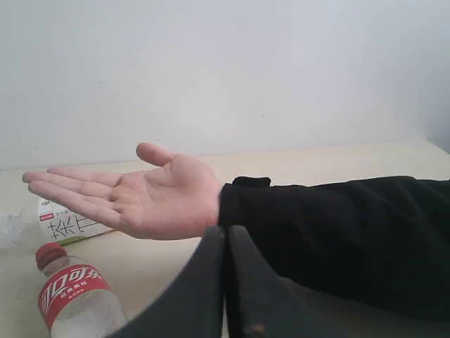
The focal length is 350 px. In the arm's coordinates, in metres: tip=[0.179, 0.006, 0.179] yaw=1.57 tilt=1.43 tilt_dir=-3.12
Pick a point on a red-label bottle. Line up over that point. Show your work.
Red-label bottle: pixel (74, 299)
Spot straight below the gripper: below the picture
Gap right in the picture ≈ -0.147 m
Gap up in the picture ≈ 0.122 m
Picture right, in the arm's axes = (cos(yaw), sin(yaw)) = (cos(1.57), sin(1.57)) = (0.001, 1.000)
Picture up, in the arm's axes = (-sin(yaw), cos(yaw)) = (-1.000, 0.001)
Move = gap right × picture right + gap up × picture up = -0.147 × (0.001, 1.000) + 0.122 × (-1.000, 0.001) = (-0.122, -0.147) m
New position = tip + move = (0.179, 0.006) + (-0.122, -0.147) = (0.057, -0.141) m
Length of the move = √((-0.122)² + (-0.147)²) = 0.191 m
Lined up already (within 0.02 m)? 0.191 ≥ 0.02, so no
